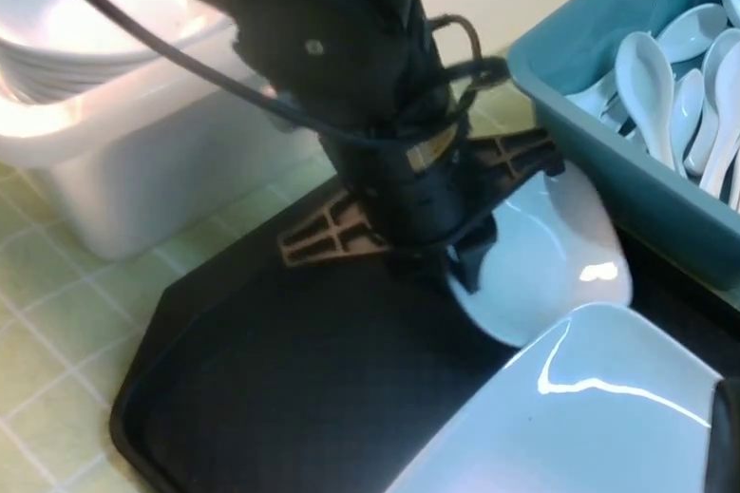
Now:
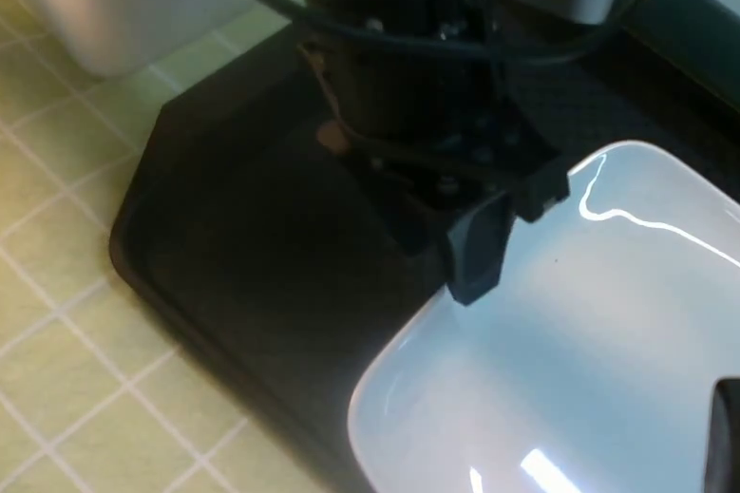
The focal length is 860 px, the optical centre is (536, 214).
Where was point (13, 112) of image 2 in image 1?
[26, 296]
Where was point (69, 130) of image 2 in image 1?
[77, 312]
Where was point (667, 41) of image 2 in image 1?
[628, 216]
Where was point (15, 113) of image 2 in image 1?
[28, 297]
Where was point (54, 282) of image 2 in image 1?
[56, 459]
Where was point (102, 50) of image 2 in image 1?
[112, 238]
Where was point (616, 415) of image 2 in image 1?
out of view
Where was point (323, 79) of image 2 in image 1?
moved
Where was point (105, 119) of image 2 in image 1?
[111, 300]
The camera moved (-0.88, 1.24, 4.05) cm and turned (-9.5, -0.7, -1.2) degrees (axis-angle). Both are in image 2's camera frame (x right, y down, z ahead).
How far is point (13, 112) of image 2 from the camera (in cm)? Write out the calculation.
Match in image 1: (26, 296)
Lens distortion: small
Corrected for the turn = (26, 296) rotated by (9.5, 0.7, 1.2) degrees = (41, 142)
Disparity in y = 142 - 112 = 30 px
Pixels from centre = 142 - 214 = -72 px
Depth = (focal length · move down - pixels from centre · move ahead) / disparity = (860 · 1.24 - (-72) · 4.05) / 30 = (1066.4 - (-291.6)) / 30 = 1358 / 30 = 45.3 cm
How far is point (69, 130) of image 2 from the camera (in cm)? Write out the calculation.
Match in image 1: (77, 312)
Lens distortion: small
Corrected for the turn = (77, 312) rotated by (9.5, 0.7, 1.2) degrees = (92, 159)
Disparity in y = 159 - 130 = 29 px
Pixels from centre = 159 - 214 = -55 px
Depth = (focal length · move down - pixels from centre · move ahead) / disparity = (860 · 1.24 - (-55) · 4.05) / 29 = (1066.4 - (-222.75)) / 29 = 1289.15 / 29 = 44.5 cm
